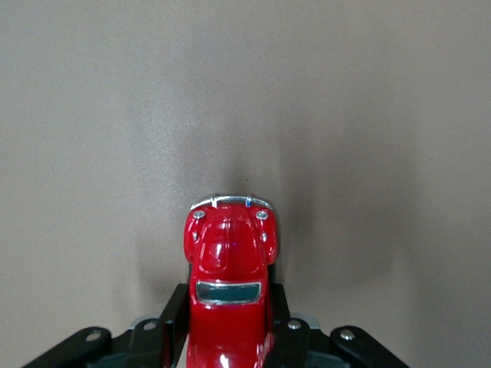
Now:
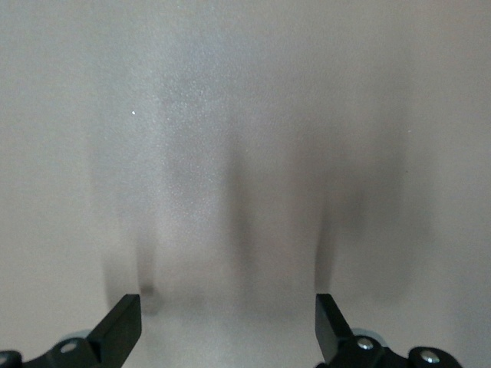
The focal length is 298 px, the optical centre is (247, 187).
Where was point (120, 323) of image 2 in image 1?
on the gripper
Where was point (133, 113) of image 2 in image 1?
out of view
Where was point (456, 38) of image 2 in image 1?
out of view
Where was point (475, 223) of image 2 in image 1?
out of view
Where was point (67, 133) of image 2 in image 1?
out of view
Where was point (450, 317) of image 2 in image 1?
out of view
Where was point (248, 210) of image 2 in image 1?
out of view
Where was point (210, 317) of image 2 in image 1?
out of view
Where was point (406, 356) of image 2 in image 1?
on the gripper
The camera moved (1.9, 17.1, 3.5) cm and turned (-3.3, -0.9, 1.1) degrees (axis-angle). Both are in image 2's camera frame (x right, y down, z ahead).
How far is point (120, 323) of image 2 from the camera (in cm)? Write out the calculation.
Same point in image 1: it moves with the camera, so can't triangulate
Depth by eye ≈ 12.6 cm
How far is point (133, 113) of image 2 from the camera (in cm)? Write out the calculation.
Same point in image 1: out of view, so can't triangulate
Depth by eye ≈ 14.2 cm
